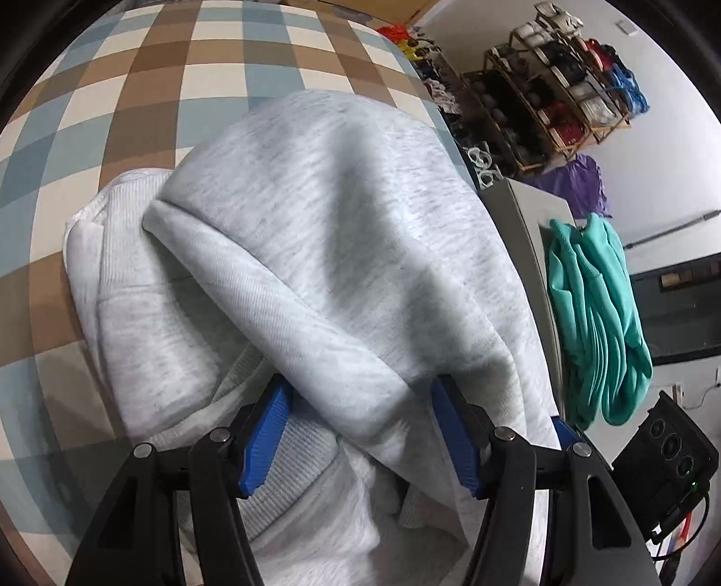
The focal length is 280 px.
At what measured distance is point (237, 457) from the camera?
67mm

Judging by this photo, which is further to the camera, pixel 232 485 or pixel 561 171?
pixel 561 171

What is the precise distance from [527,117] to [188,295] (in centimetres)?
144.2

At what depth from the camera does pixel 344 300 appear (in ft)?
0.36

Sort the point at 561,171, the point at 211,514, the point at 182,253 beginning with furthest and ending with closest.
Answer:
1. the point at 561,171
2. the point at 182,253
3. the point at 211,514

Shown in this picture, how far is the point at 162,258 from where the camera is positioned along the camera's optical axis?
11.1cm

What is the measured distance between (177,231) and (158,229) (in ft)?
0.05

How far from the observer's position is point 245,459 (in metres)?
0.07

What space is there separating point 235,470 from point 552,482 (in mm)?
96

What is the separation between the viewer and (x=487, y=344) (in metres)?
0.10

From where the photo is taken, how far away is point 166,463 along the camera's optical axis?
0.196 feet

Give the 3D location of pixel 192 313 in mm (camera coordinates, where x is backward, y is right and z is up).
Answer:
(-114, -77, -9)

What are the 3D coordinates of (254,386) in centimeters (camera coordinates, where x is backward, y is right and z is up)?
(-10.5, -4.3, -3.8)

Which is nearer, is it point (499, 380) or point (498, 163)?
point (499, 380)

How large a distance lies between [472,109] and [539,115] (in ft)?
1.14

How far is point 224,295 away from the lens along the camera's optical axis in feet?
0.32

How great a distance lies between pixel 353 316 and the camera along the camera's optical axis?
0.362 feet
